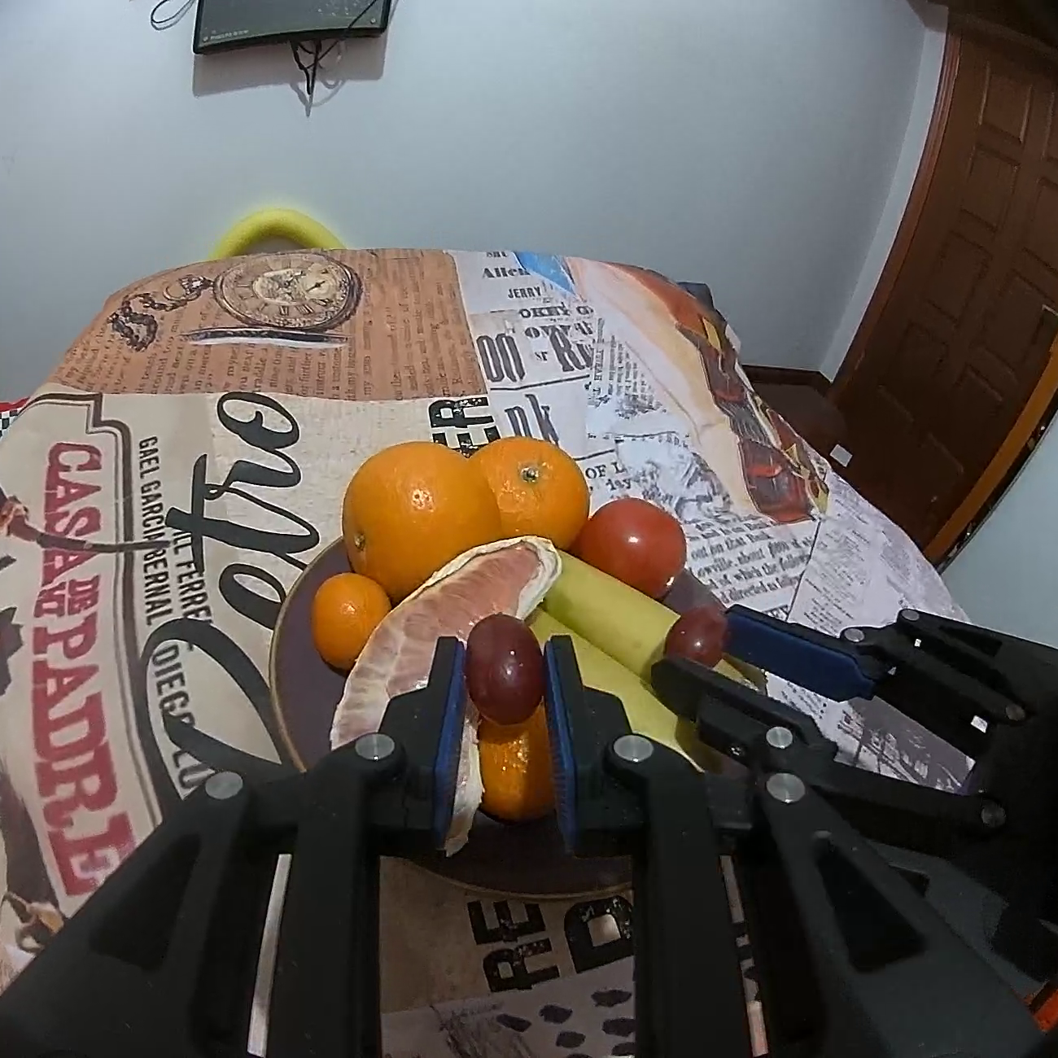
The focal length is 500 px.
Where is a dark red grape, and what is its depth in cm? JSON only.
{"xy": [505, 659], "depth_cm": 11.2}
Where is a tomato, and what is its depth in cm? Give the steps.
Pixel: (631, 538)
Endpoints: (590, 517), (682, 567)
Size in pixels = sqrt((682 - 590)**2 + (567 - 517)**2) = 105 px
Actual size ~ 4.8 cm
Depth = focal length * actual size / size in pixels = 500 * 4.8 / 105 = 22.9 cm
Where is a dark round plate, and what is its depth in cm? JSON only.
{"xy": [505, 857], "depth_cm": 12.0}
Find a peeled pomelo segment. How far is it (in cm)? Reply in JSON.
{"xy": [509, 574], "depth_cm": 15.9}
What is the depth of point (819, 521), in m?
0.287
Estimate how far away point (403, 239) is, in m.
1.022
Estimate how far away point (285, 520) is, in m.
0.237
